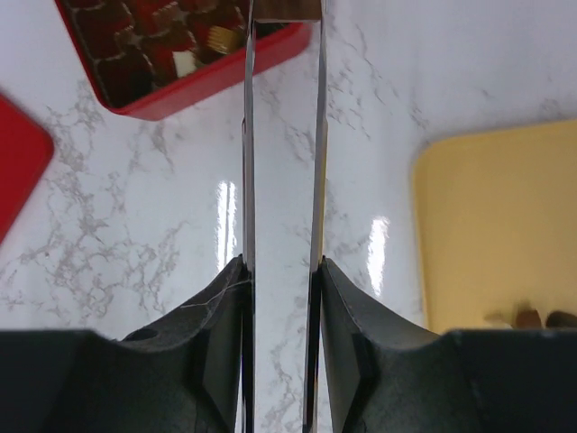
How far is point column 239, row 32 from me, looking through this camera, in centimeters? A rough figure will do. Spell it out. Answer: twenty-nine centimetres
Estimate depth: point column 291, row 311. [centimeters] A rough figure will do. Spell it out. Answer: thirty-five centimetres
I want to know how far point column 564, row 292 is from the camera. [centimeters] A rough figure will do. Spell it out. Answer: thirty-one centimetres
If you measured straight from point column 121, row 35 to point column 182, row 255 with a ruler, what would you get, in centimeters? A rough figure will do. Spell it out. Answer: twenty-one centimetres
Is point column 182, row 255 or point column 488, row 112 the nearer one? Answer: point column 488, row 112
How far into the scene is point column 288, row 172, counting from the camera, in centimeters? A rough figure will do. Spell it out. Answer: thirty-three centimetres
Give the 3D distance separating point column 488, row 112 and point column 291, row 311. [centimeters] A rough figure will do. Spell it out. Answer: twenty-five centimetres
